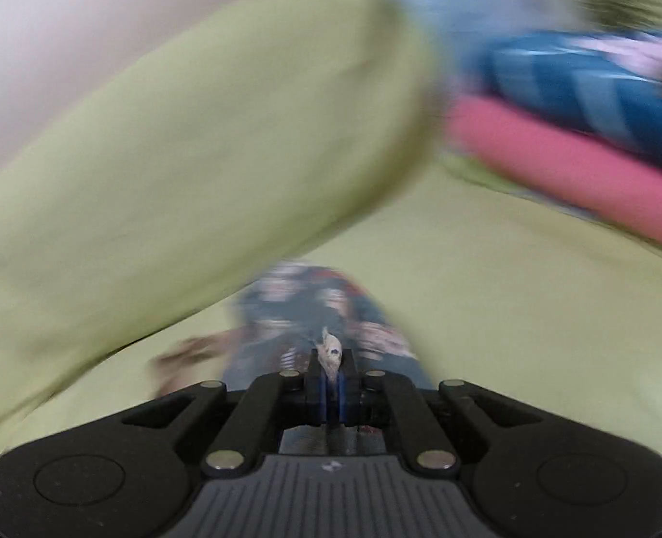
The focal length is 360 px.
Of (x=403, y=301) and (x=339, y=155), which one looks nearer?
(x=403, y=301)

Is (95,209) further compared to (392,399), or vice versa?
(95,209)

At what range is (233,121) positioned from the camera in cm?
45.9

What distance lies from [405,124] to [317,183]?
0.163 m

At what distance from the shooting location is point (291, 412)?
9.2cm

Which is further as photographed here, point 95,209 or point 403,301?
point 95,209

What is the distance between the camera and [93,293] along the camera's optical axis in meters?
0.505

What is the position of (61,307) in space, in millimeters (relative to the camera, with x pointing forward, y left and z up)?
(500, 475, -66)

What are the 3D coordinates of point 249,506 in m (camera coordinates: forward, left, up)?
(0.045, 0.012, -0.036)

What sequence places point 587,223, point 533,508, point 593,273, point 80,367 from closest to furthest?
point 533,508, point 593,273, point 587,223, point 80,367

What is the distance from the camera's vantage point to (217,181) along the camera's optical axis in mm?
483

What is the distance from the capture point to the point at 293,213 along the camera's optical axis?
522 mm

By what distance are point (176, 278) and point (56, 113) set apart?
35.2 centimetres

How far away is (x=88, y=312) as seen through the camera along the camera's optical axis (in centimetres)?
51.5

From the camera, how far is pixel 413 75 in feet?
1.560

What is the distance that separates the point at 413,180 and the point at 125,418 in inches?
22.45

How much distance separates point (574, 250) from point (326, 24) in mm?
433

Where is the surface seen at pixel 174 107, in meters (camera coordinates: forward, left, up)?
(0.438, 0.222, 0.228)

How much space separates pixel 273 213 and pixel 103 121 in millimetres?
302

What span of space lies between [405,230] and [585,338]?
0.926 ft

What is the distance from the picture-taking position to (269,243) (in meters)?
0.535

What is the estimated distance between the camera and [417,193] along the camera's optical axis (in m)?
0.536

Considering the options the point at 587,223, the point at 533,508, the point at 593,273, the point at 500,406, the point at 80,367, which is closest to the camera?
the point at 533,508
